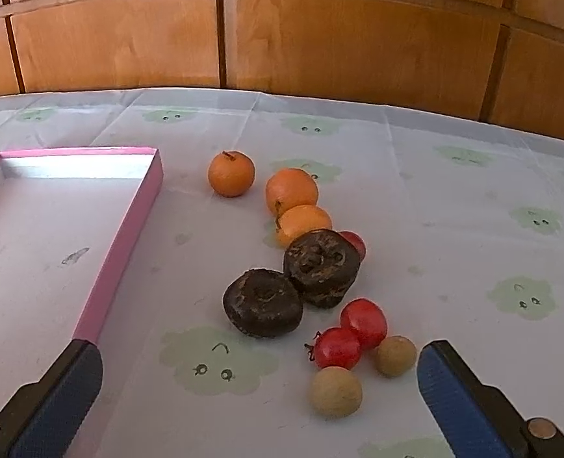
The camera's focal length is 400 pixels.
Question: For this photo, is pixel column 106, row 104 or the shallow pink-rimmed tray at column 131, row 240 closer to the camera? Return JSON.
Answer: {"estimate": "shallow pink-rimmed tray at column 131, row 240"}

Question: distance from camera to pixel column 133, row 242? Answer in cm. Return JSON.
Answer: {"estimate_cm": 28.5}

Question: Distance of pixel column 377, row 36 from the lens? Answer in cm. Return JSON.
Answer: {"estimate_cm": 48.6}

Question: I need to know if pixel column 316, row 39 is closer than 100 cm to the camera. Return JSON.
Answer: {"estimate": true}

